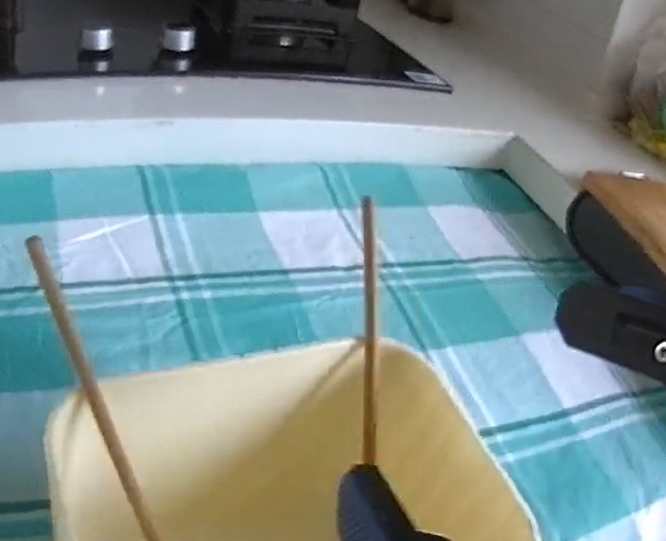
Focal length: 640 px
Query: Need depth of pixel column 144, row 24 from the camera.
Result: About 28.8 inches.
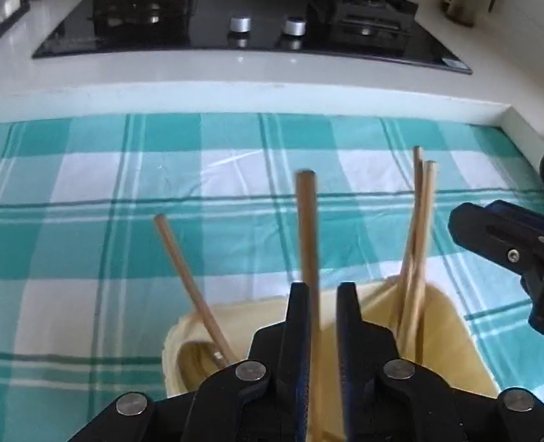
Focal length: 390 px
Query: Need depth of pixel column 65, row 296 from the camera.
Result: About 12.3 inches.
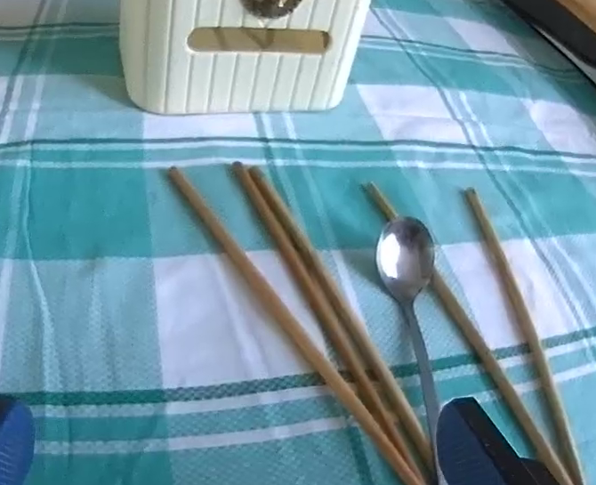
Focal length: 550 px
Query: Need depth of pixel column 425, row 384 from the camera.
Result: About 9.9 inches.
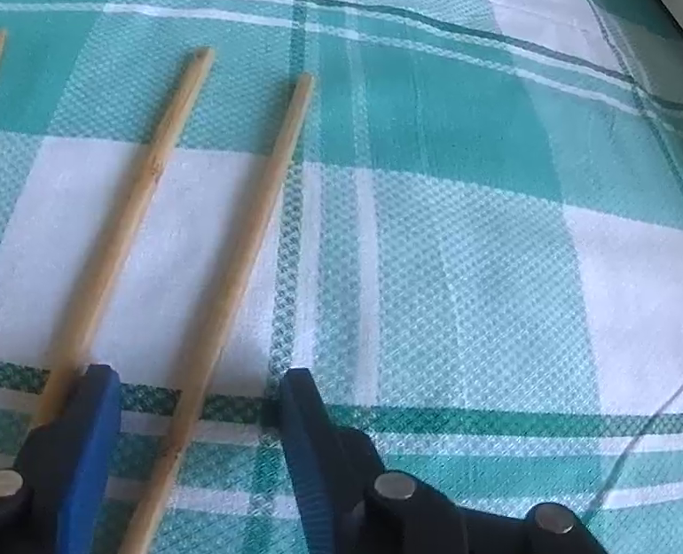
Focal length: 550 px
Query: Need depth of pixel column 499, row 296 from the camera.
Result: About 6.3 inches.
